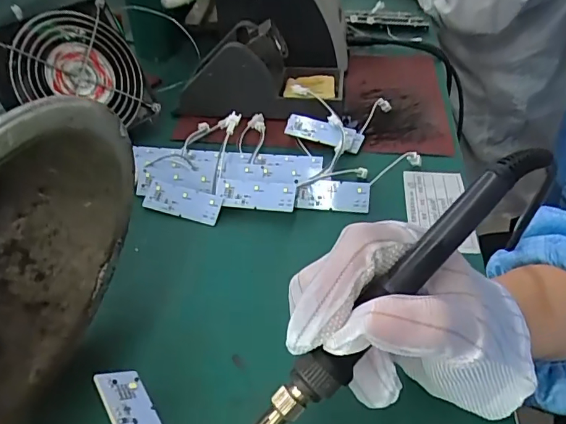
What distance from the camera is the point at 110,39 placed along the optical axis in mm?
453

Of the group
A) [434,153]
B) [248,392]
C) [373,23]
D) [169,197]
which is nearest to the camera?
[248,392]

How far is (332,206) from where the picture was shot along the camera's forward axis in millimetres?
387

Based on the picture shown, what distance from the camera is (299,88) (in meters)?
0.497

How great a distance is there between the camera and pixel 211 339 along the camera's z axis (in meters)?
0.300

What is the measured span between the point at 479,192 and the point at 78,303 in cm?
23.4

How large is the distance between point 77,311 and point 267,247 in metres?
0.133

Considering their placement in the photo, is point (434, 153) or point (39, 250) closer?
point (39, 250)

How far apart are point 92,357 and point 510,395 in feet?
0.770

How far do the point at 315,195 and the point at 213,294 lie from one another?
119 mm

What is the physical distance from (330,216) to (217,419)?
0.181 metres

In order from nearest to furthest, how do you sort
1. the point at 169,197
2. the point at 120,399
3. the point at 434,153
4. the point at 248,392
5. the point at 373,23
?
1. the point at 120,399
2. the point at 248,392
3. the point at 169,197
4. the point at 434,153
5. the point at 373,23

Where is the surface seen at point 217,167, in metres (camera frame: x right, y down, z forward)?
(-0.057, -0.039, 0.416)

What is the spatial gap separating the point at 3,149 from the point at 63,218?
121 millimetres

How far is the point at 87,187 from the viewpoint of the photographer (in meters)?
0.269

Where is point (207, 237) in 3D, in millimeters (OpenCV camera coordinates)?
(-58, 20, 368)

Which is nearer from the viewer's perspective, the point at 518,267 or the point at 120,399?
the point at 120,399

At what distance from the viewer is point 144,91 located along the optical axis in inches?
18.65

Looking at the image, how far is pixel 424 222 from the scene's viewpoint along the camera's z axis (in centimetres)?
38.1

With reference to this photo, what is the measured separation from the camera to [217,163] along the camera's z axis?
0.423 metres

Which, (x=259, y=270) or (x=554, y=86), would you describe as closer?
(x=259, y=270)

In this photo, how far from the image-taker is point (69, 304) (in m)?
0.289

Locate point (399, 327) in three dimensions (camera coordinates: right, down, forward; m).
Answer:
(0.043, 0.043, 0.176)
